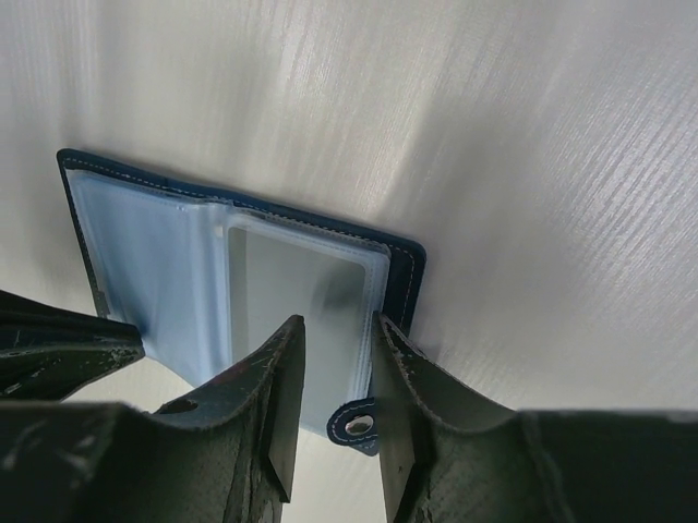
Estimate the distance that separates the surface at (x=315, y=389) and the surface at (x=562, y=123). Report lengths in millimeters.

Around 132 millimeters, point to point.

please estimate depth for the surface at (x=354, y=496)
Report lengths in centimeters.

Estimated at 21.1 centimeters.

